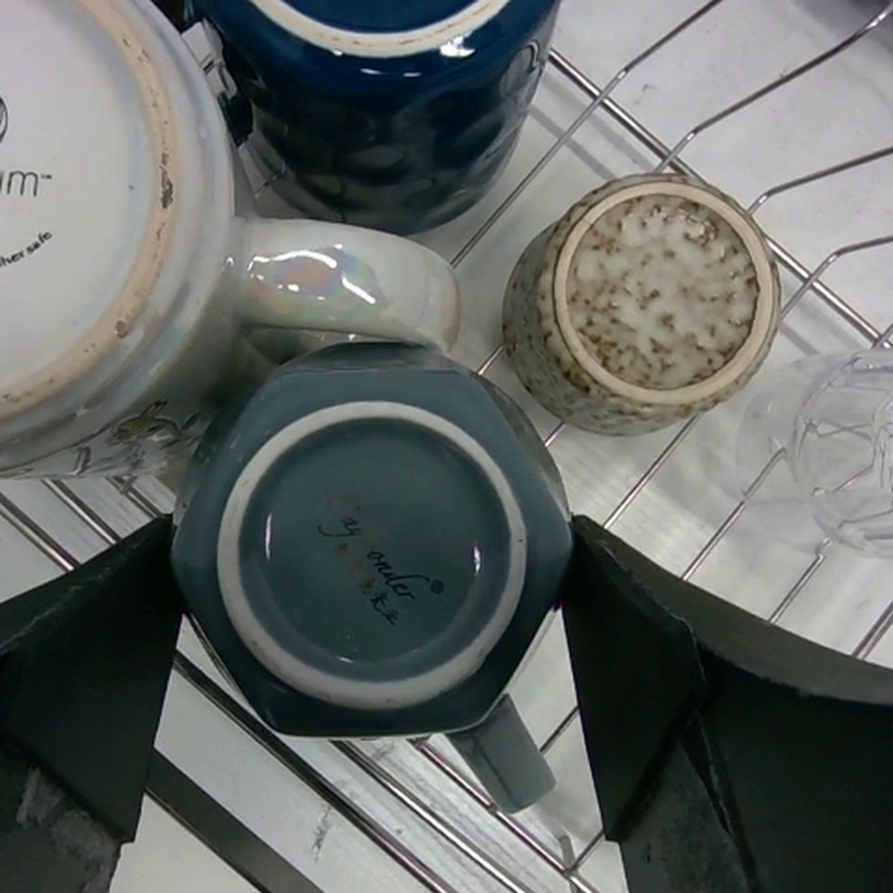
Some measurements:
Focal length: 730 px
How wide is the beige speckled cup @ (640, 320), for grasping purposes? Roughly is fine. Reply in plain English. The true width of the beige speckled cup @ (640, 320) is 74 millimetres.
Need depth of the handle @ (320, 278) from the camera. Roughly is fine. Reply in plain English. Seen from the camera, the handle @ (320, 278) lies at a depth of 128 millimetres.
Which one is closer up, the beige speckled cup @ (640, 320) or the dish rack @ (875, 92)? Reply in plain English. Comparing the beige speckled cup @ (640, 320) with the dish rack @ (875, 92), the nearer to the camera is the beige speckled cup.
